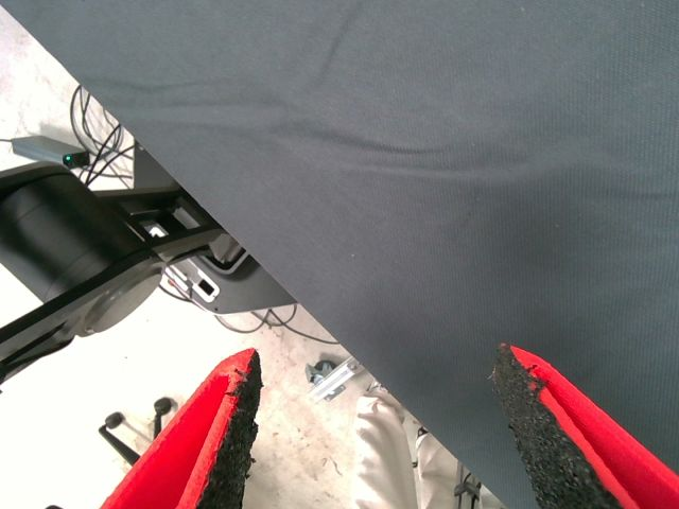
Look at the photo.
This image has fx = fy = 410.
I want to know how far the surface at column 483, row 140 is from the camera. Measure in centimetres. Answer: 14.4 centimetres
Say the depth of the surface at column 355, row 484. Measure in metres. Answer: 0.905 metres
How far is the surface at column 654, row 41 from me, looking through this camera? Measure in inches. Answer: 4.7 inches
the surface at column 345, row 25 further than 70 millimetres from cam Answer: yep
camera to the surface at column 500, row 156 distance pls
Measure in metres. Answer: 0.144 metres
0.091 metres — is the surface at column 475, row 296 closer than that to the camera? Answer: nope
